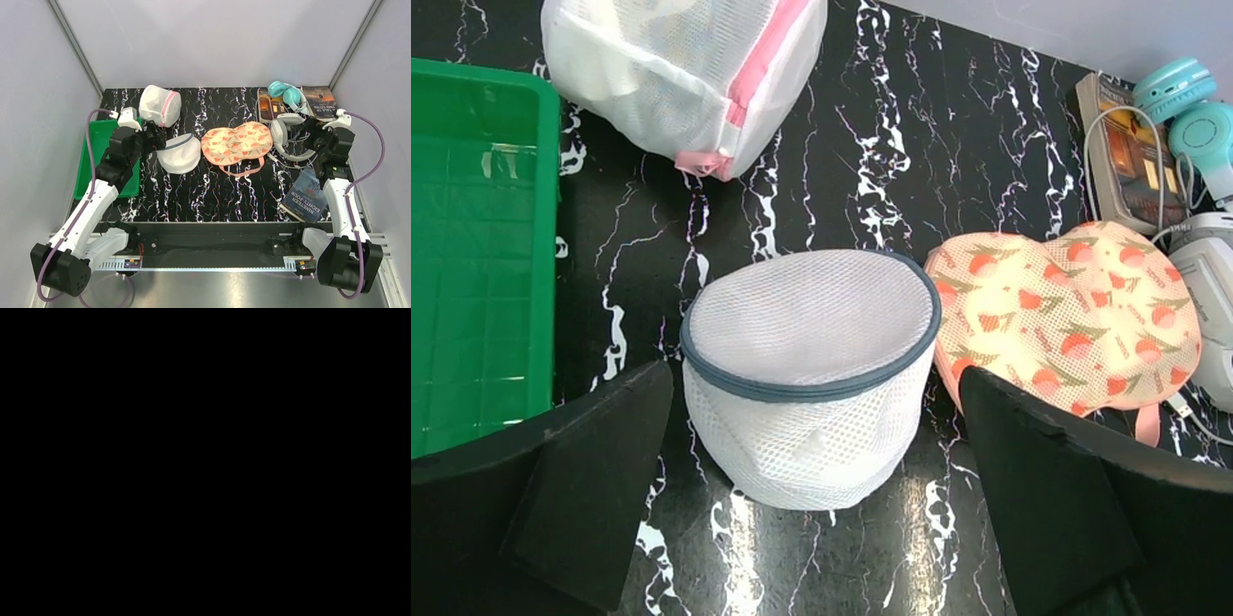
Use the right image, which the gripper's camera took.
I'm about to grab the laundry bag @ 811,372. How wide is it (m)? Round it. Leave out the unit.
0.15
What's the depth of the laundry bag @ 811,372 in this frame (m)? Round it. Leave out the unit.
0.26
